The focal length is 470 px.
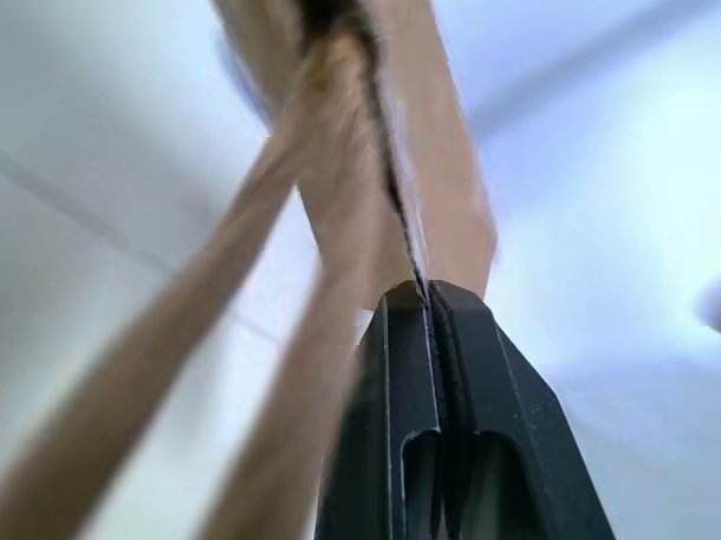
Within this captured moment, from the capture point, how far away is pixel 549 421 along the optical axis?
0.203ft

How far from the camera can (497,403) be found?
63mm

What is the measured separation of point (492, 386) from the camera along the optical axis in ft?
0.212

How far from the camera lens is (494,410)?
0.062 m

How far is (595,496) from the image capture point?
0.180ft

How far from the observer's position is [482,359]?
6.8 centimetres

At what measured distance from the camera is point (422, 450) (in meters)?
0.061

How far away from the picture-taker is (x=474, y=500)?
62 mm
